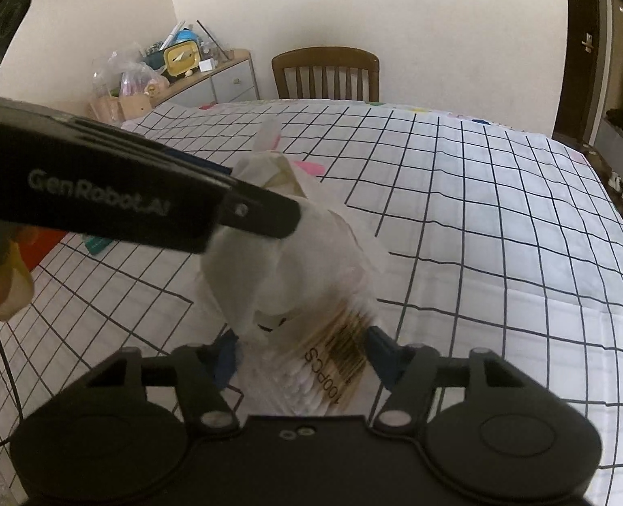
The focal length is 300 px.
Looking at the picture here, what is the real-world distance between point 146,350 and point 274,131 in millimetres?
191

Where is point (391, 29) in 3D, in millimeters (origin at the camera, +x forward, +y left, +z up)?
(873, -302, 841)

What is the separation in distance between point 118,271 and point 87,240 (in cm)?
7.3

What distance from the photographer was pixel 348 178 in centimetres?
32.8

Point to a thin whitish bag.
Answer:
[273, 270]

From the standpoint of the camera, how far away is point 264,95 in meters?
1.25

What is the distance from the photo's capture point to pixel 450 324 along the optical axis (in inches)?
7.45

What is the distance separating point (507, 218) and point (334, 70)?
39.65 inches

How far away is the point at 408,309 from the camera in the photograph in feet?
0.67

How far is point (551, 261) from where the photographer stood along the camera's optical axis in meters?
0.21

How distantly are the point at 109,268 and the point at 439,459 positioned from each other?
0.34m

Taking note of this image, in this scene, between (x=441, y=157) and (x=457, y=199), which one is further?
(x=441, y=157)

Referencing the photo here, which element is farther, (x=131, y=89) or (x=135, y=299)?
(x=131, y=89)

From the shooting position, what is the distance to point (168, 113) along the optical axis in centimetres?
60.8

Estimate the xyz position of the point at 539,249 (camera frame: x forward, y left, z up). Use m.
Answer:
(0.222, -0.212, 0.005)

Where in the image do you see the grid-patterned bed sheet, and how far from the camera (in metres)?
(496, 229), 0.247 metres

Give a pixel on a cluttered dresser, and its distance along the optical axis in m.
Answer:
(217,79), 0.957 m

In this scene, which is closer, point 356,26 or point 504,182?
point 504,182

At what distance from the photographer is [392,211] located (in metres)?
0.28

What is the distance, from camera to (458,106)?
1.00 metres
